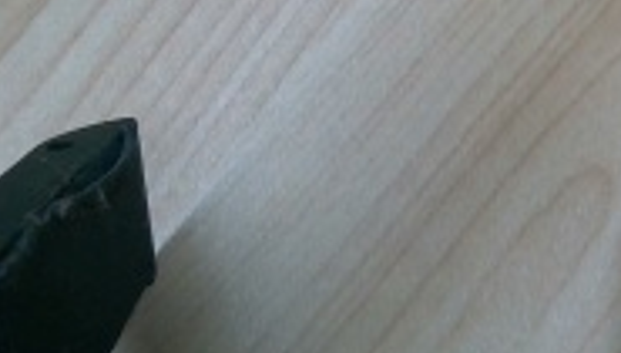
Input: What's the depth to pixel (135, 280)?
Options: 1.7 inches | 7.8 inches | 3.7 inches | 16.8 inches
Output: 3.7 inches
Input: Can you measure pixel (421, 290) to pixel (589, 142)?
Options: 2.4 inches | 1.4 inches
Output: 1.4 inches
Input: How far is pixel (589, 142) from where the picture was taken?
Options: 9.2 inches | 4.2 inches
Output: 4.2 inches
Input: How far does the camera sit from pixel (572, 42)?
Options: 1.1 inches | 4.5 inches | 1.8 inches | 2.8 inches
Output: 4.5 inches
